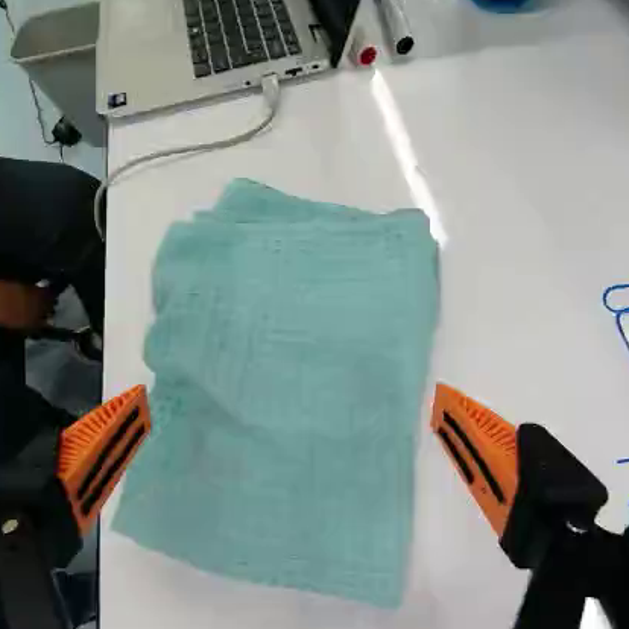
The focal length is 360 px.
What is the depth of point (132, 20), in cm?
38.4
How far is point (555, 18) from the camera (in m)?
0.342
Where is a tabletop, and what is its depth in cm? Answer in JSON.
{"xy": [515, 239], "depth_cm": 25.5}
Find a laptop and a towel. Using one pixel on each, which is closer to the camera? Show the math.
Laptop: at (142, 35), depth ≈ 37.2 cm
Towel: at (287, 374), depth ≈ 21.4 cm
Comparison: 21.4 < 37.2
Answer: towel
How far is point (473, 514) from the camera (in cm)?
19.1
